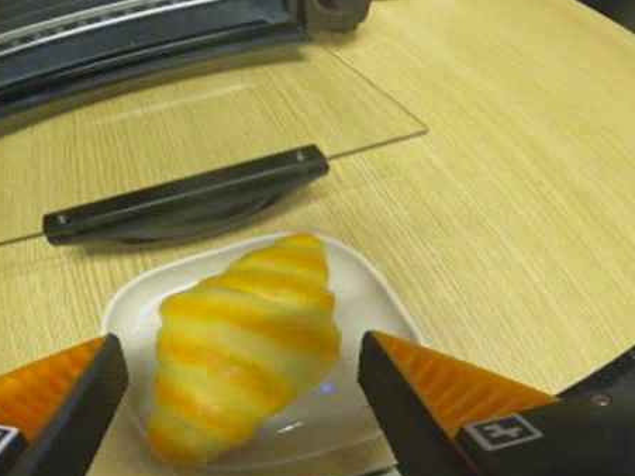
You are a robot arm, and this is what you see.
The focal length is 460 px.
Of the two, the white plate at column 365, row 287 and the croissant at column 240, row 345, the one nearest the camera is the croissant.
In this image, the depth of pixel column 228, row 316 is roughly 17.2cm.
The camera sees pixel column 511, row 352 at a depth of 21.6cm.
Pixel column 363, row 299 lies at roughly 22.6cm from the camera.
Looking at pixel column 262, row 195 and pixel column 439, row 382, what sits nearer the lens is pixel column 439, row 382.
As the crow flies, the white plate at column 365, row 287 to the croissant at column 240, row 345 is 8.3cm.
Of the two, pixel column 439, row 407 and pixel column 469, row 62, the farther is pixel column 469, row 62.
